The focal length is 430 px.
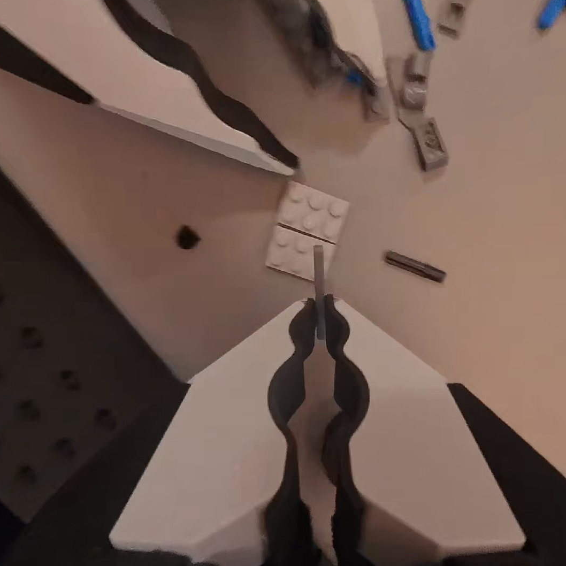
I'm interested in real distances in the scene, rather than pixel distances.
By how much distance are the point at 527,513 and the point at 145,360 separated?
15.7 centimetres

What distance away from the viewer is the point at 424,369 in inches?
3.73

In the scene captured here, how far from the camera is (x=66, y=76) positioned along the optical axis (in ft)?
0.396

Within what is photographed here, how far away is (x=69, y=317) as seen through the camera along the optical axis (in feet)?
0.583

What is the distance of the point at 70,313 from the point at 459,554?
0.543 ft

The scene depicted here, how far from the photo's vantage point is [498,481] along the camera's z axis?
66 mm

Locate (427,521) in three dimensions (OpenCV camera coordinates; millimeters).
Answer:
(23, 37, 60)

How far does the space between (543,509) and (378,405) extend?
0.034m

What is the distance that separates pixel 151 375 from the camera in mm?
183

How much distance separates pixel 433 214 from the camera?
0.164 m

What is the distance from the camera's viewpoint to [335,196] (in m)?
0.170

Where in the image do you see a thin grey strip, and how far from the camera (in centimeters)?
(319, 280), 15.4 centimeters

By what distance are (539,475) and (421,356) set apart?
0.107 metres

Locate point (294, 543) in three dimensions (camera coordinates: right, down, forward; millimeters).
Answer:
(6, 121, 184)

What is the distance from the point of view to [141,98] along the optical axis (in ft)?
0.418
